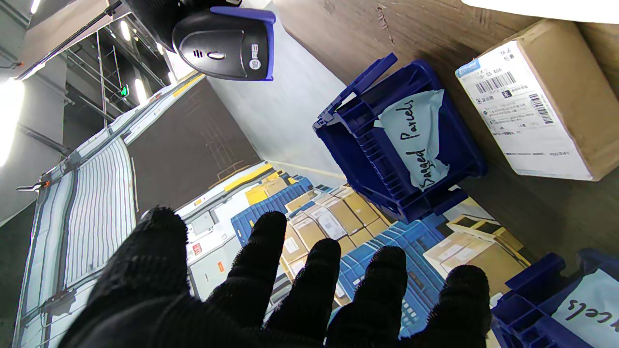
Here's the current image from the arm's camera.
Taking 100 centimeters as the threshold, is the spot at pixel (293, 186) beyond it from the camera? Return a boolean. False
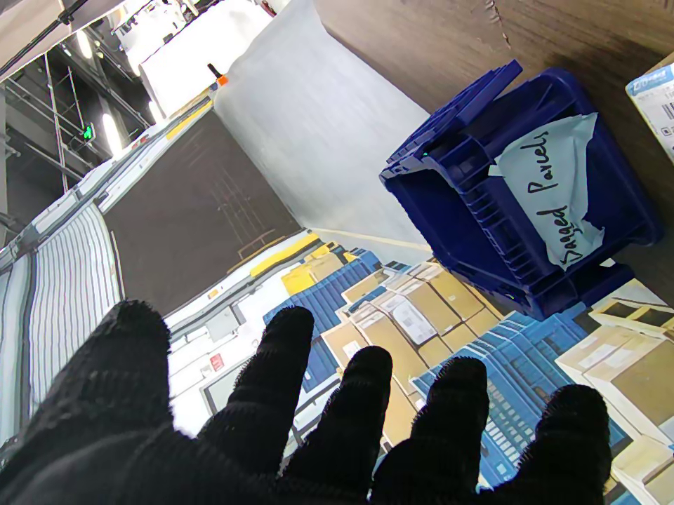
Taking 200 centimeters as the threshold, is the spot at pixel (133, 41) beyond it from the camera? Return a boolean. True
